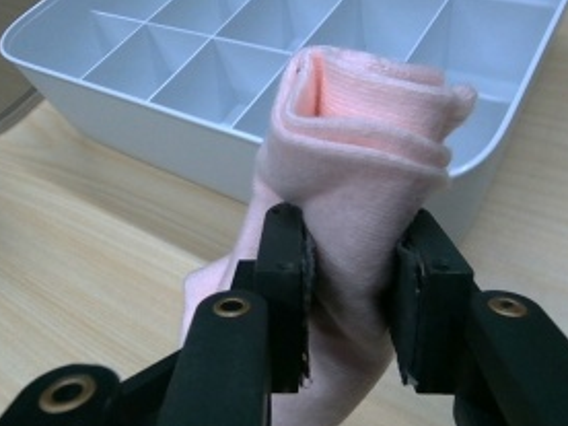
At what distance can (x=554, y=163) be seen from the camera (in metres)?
0.243

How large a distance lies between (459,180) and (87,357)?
204 mm

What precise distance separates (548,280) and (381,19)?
0.647 ft

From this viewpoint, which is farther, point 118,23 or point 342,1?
point 118,23

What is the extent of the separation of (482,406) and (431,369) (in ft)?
0.033

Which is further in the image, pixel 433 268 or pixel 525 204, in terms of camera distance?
pixel 525 204

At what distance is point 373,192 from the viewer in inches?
3.12

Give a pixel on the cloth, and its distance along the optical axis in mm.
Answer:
(365, 118), 83 mm

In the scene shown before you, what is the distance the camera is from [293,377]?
75mm

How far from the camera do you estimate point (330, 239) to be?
0.283 ft

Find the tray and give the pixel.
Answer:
(126, 95)

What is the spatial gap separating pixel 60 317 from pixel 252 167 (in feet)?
0.469

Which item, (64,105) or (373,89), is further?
(64,105)

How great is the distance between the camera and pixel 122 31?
1.068 ft

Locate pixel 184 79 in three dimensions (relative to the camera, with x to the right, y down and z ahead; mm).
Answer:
(-60, -81, 272)

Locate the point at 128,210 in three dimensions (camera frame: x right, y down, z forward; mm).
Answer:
(-99, -1, 291)

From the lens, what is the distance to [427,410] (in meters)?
0.188

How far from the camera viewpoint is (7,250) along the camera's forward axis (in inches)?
11.63

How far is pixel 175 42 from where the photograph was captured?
303 millimetres
